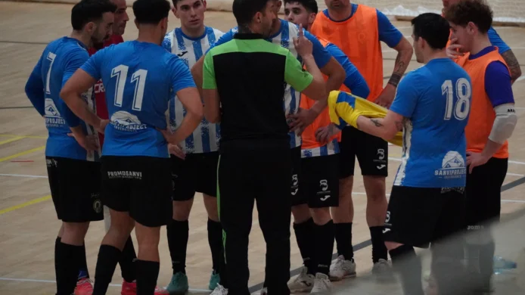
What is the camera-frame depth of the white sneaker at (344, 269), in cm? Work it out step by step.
Edge pixels: (329, 268), (355, 268)
Actual span across the line of sight: about 14.9 cm
Span in pixels = 355 - 329 = 26 px
Focal length: about 6010 px
Distance from the camera = focal length * actual span / span in pixels = 6010 * 14.9 / 26 = 3444.2 cm
